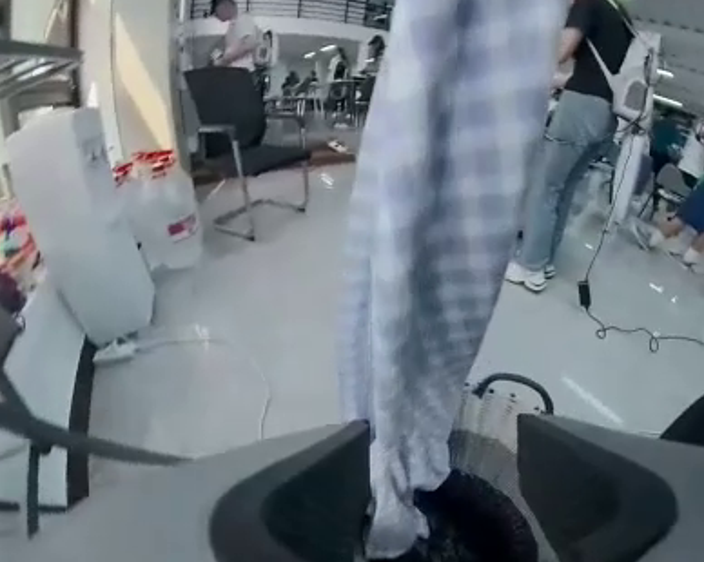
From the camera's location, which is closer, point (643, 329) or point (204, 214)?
point (643, 329)

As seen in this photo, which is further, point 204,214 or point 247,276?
point 204,214

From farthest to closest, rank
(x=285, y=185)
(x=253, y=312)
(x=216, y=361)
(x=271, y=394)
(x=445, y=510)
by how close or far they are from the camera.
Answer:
(x=285, y=185)
(x=253, y=312)
(x=216, y=361)
(x=271, y=394)
(x=445, y=510)

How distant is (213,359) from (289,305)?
1.179 ft

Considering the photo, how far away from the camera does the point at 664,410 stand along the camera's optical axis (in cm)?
55.2

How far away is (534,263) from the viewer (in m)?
1.22

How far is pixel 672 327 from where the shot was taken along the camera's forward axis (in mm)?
858

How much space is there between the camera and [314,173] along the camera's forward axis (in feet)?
9.04

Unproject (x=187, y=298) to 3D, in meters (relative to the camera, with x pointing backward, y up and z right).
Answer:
(-1.233, -0.073, -0.746)

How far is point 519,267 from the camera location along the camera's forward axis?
1.27 m

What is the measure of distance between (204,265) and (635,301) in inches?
96.49

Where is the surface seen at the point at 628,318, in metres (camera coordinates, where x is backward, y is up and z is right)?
(-0.968, -0.201, 1.439)

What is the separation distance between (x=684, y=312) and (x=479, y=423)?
1.93 metres

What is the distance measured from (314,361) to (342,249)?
0.74 metres

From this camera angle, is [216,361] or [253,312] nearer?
[216,361]

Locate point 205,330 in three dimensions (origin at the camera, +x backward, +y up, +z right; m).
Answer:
(-1.069, -0.187, -0.575)

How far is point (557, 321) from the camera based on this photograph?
1.01 metres

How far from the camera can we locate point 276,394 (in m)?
0.84

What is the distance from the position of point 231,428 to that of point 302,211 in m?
1.50

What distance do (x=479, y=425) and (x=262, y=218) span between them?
1.80 metres

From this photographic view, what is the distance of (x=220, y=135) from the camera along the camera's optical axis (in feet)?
4.81

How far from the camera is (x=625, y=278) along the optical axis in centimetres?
125.0

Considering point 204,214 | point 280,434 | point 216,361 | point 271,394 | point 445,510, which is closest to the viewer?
point 445,510
